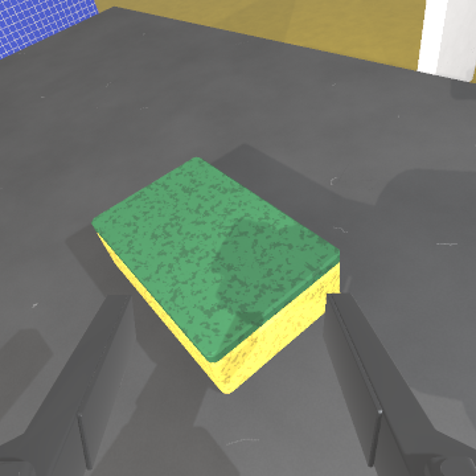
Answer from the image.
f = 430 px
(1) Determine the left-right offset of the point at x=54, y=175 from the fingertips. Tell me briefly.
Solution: Looks like 0.120 metres left.
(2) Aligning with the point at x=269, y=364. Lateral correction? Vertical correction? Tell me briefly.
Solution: Go 0.016 metres right and 0.047 metres down.
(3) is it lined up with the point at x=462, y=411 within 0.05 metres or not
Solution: No
